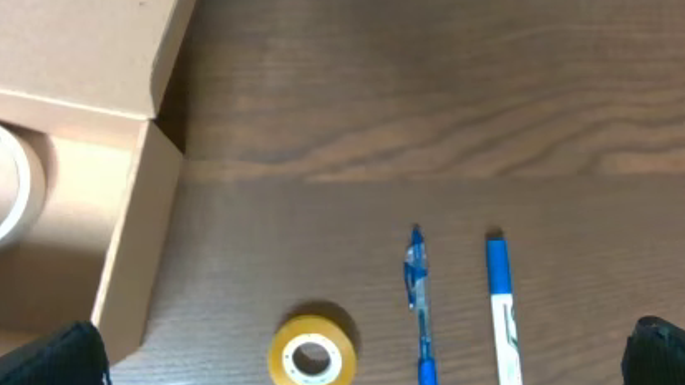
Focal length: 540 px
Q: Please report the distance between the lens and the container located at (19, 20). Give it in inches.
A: 11.6 inches
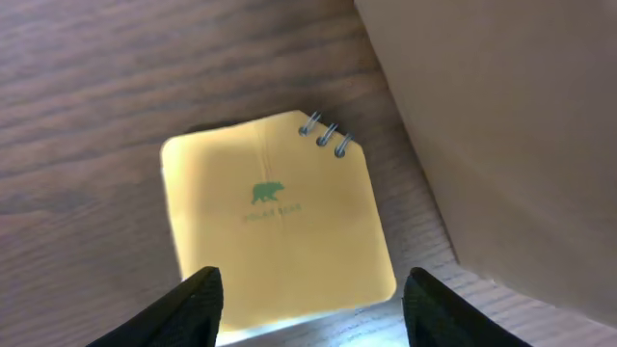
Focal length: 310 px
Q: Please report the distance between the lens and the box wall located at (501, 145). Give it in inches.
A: 3.0 inches
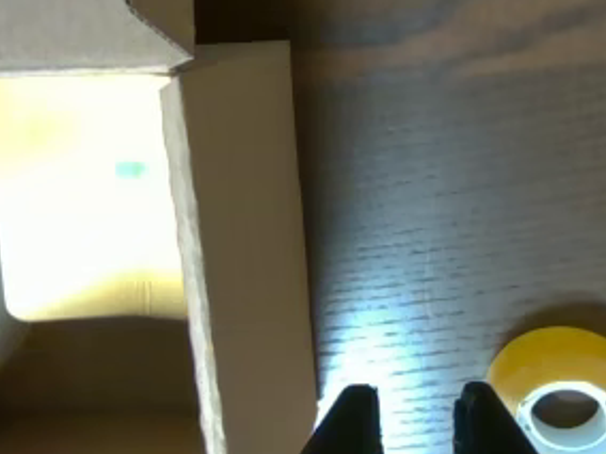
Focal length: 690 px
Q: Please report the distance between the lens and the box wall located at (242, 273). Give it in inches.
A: 6.4 inches
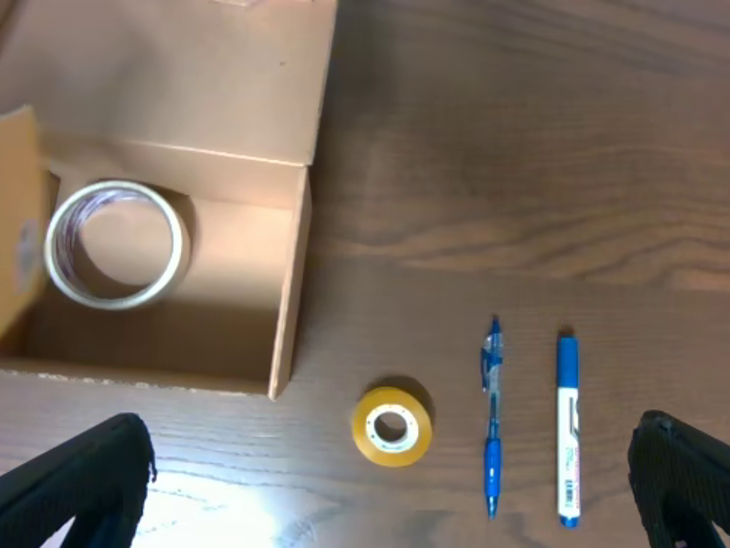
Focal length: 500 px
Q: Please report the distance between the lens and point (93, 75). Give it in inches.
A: 11.5 inches
